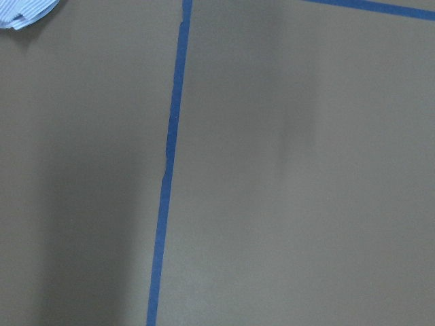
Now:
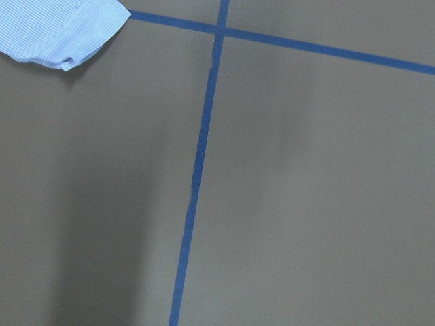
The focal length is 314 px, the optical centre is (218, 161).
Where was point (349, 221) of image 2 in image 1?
[339, 185]
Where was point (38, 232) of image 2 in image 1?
[1, 210]
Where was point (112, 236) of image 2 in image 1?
[82, 211]
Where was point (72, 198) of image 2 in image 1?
[36, 172]
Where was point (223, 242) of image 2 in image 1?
[203, 212]
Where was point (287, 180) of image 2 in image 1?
[270, 142]
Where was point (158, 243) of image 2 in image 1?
[133, 216]
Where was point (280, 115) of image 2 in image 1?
[260, 71]
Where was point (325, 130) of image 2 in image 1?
[310, 86]
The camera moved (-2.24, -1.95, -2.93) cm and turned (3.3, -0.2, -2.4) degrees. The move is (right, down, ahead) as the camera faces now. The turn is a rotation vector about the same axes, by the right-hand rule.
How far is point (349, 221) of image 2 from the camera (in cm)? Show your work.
In image 1: (339, 185)
Lens distortion: small
Corrected for the turn = (339, 185) rotated by (-3.3, 0.2, 2.4) degrees = (340, 208)
Disparity in y = 208 − 221 = -13 px
Pixels from centre = 208 − 161 = 47 px
Depth = (focal length × move down − pixels from centre × move ahead) / disparity = (314 × (-1.95) − 47 × (-2.93)) / (-13) = (-612.3 − (-137.71)) / (-13) = -474.59 / (-13) = 36.5 cm
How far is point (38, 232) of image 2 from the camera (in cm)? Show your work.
In image 1: (1, 210)
Lens distortion: small
Corrected for the turn = (1, 210) rotated by (-3.3, 0.2, 2.4) degrees = (-2, 219)
Disparity in x = -2 − 38 = -40 px
Pixels from centre = -2 − 218 = -220 px
Depth = (focal length × move right − pixels from centre × move ahead) / disparity = (314 × (-2.24) − (-220) × (-2.93)) / (-40) = (-703.36 − 644.6) / (-40) = -1347.96 / (-40) = 33.7 cm
